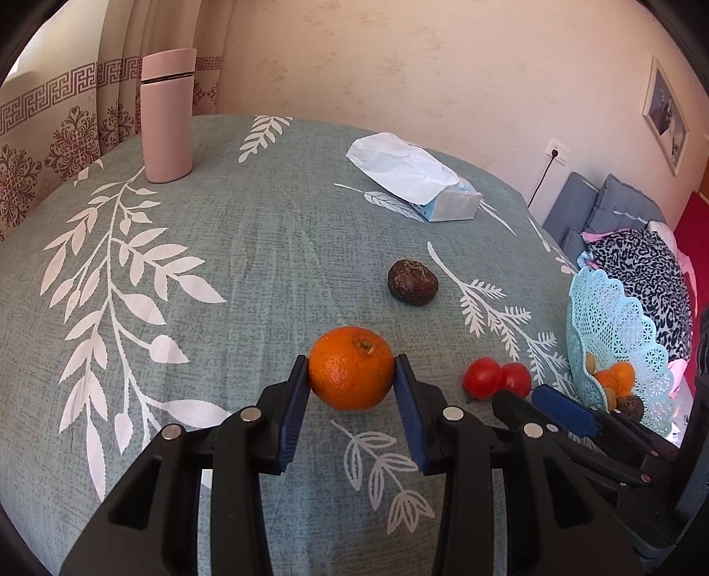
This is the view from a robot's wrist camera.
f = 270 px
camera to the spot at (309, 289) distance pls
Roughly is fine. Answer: 7 inches
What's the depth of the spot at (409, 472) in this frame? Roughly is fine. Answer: 5 inches
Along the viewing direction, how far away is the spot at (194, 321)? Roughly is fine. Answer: 6 inches
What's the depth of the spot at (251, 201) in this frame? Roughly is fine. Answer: 10 inches
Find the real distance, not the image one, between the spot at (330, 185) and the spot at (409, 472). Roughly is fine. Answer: 11 inches
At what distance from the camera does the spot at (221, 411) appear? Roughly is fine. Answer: 5 inches
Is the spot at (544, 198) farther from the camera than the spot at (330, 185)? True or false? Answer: True
